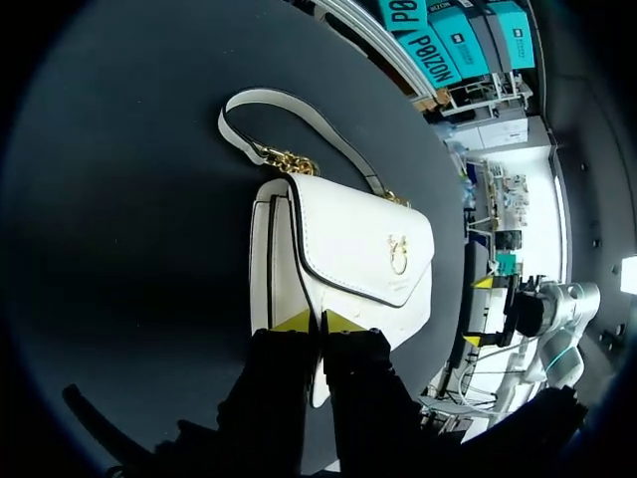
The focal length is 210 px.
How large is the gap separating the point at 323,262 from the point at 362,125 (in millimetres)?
214

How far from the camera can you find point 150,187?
9.9 cm

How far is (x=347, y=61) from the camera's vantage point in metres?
0.239

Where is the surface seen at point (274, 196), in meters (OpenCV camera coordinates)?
(-0.027, -0.025, 0.128)

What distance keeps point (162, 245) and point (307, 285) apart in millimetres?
92

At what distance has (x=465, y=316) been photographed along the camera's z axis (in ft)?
2.714

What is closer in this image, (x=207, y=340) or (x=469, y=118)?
(x=207, y=340)

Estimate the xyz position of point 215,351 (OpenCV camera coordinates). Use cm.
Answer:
(-7.2, 7.9, 11.9)

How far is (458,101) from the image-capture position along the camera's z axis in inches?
95.77

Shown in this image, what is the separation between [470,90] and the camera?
2095 millimetres

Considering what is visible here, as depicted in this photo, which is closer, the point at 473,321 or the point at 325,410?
the point at 325,410

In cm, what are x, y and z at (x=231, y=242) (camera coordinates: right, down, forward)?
(-5.9, 0.3, 13.5)

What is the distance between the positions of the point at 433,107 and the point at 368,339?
1.174 m

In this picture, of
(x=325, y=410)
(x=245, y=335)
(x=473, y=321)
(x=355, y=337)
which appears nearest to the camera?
(x=355, y=337)

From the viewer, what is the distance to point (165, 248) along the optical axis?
0.346 ft

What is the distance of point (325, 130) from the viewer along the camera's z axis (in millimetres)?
191

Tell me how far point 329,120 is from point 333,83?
0.070 meters

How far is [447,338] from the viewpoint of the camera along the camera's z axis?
1.533 ft

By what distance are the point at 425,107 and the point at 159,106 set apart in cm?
113.9

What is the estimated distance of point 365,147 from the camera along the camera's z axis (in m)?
0.240

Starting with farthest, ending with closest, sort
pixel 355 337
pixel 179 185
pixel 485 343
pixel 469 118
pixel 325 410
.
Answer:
pixel 469 118, pixel 485 343, pixel 325 410, pixel 179 185, pixel 355 337

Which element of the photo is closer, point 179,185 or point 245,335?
point 179,185

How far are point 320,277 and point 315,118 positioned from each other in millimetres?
155
